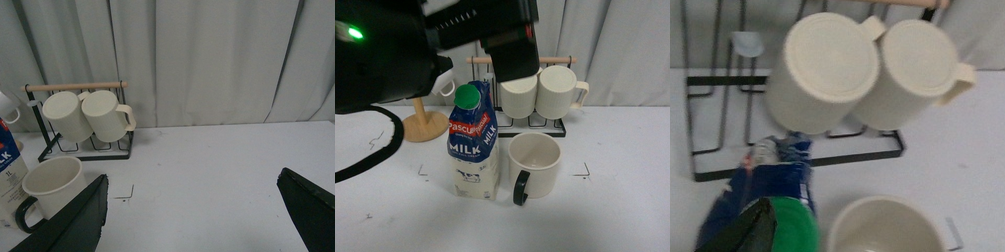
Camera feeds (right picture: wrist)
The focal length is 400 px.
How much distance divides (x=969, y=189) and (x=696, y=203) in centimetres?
30.0

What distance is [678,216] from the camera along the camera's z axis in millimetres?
364

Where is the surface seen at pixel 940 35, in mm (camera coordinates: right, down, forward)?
(94, -84, 352)

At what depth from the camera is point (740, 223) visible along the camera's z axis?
9.1cm

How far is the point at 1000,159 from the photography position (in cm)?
50.9

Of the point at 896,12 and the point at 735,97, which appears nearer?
the point at 896,12

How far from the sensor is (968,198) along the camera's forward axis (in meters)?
0.455

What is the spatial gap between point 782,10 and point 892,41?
0.465ft

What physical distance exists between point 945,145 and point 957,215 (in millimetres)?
101

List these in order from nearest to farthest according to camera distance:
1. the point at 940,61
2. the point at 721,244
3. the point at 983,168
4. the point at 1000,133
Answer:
the point at 721,244 < the point at 940,61 < the point at 983,168 < the point at 1000,133

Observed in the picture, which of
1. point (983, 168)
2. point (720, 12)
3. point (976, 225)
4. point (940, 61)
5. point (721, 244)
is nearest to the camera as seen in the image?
point (721, 244)

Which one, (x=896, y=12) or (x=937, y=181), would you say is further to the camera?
(x=937, y=181)

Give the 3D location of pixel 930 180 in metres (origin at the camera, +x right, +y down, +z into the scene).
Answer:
(0.110, 0.065, 0.459)

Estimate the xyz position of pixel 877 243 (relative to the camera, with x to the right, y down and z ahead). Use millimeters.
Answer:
(37, 107, 359)

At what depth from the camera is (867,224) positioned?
13.29 inches

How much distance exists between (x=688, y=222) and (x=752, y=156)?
7.81 inches

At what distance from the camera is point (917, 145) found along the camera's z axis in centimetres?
49.0

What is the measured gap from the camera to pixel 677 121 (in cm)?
42.7

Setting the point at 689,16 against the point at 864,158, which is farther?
the point at 864,158

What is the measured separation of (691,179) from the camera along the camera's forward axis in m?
0.390

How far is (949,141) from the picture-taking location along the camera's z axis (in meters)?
0.508

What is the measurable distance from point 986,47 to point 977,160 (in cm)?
17.0

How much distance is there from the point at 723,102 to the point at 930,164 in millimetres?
247
